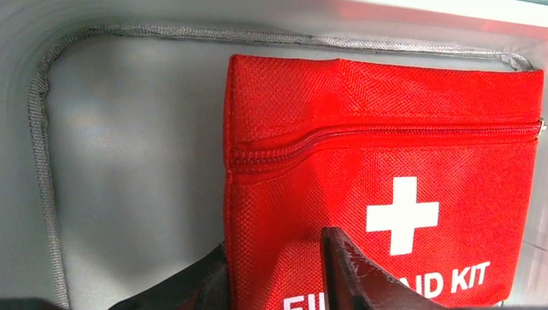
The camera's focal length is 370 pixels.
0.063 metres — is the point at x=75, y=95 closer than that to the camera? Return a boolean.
False
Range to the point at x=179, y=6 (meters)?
0.110 metres
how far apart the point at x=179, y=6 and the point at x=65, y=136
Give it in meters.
0.057 metres
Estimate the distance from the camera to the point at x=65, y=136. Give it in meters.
0.126 metres
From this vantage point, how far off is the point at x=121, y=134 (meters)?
0.131 metres
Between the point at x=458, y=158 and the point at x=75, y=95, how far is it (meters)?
0.155 metres
